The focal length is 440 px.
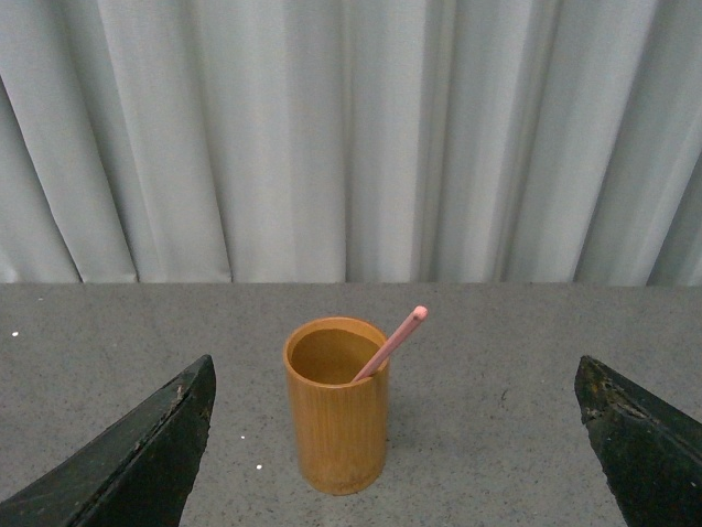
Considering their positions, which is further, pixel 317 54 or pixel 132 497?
pixel 317 54

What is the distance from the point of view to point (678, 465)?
7.2 cm

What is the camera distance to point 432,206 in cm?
65.6

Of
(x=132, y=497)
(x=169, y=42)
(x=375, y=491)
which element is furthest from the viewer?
(x=169, y=42)

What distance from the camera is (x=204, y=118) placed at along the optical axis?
1.868ft

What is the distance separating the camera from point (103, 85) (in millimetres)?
543

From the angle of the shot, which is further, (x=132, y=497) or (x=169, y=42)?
(x=169, y=42)

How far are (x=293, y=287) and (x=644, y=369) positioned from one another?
0.458 meters

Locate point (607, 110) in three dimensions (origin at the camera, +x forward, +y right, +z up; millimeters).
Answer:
(547, 322, 192)

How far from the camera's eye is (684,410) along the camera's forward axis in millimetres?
453

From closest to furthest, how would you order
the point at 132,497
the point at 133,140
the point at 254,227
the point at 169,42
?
the point at 132,497
the point at 169,42
the point at 133,140
the point at 254,227

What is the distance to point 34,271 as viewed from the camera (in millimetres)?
651

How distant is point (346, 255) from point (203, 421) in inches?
23.35

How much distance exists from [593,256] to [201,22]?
647 mm

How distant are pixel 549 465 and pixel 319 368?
22.9cm

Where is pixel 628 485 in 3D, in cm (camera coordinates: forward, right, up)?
(8.3, 5.3, -4.3)

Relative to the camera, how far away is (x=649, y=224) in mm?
629

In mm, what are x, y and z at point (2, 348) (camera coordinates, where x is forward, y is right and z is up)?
(531, -427, -105)

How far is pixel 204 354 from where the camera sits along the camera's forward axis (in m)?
0.523

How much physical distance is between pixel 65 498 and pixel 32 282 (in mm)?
740

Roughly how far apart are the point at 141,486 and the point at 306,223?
0.546m

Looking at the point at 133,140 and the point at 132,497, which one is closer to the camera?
the point at 132,497

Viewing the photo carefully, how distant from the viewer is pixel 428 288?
65.1 centimetres
